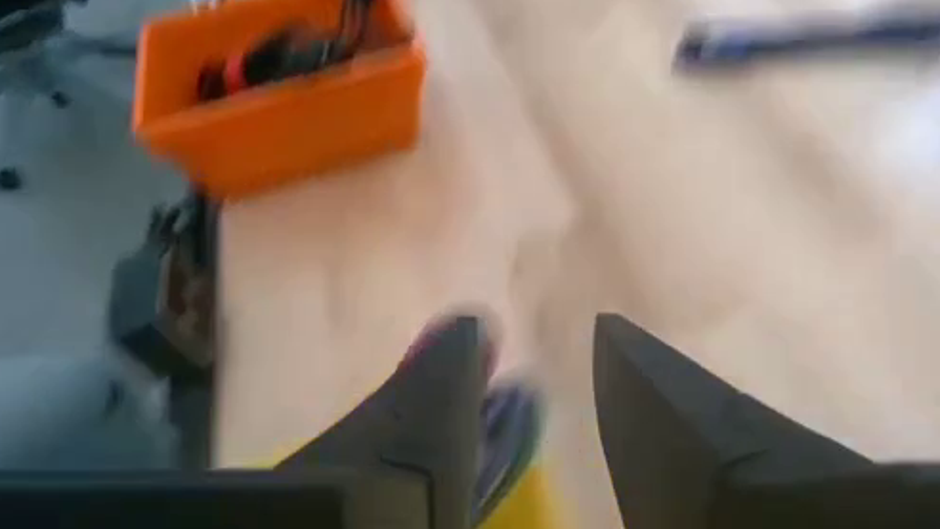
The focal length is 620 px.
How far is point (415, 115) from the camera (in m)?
0.361
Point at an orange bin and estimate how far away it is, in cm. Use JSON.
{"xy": [306, 125], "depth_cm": 33.6}
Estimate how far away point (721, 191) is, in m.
0.330
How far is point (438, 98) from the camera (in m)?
0.408
